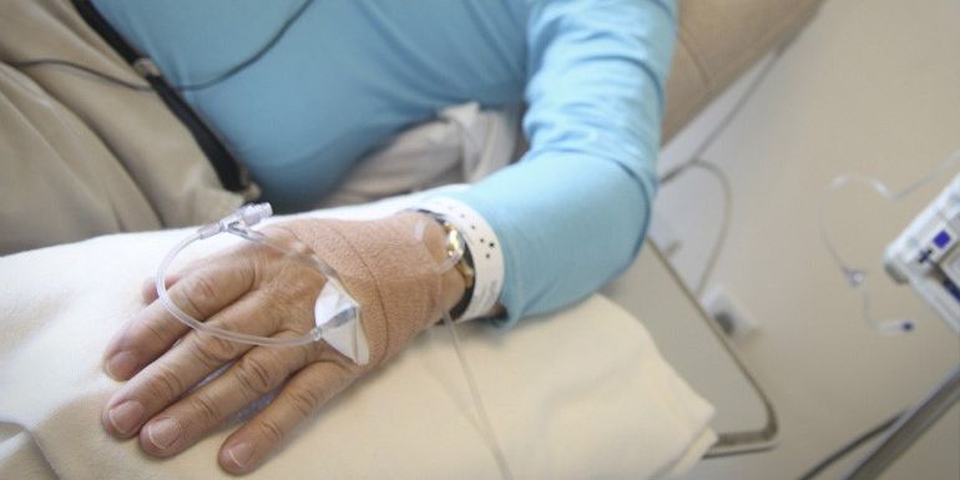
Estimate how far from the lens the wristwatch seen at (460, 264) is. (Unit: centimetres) 41.2
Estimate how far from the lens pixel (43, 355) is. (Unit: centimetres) 31.6
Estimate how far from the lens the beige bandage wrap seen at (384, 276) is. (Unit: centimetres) 37.1
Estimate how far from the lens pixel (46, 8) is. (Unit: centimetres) 42.6
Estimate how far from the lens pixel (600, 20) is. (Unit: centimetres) 53.2
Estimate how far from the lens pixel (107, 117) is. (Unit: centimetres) 43.6
